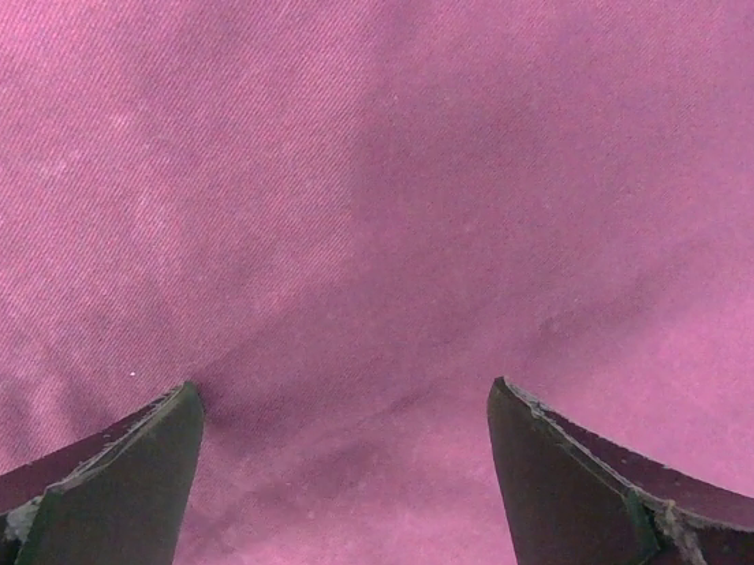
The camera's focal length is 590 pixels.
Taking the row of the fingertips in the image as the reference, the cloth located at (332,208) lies above it.
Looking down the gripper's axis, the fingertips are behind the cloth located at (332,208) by 1.0 in.
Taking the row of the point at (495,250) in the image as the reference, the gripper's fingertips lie below it.
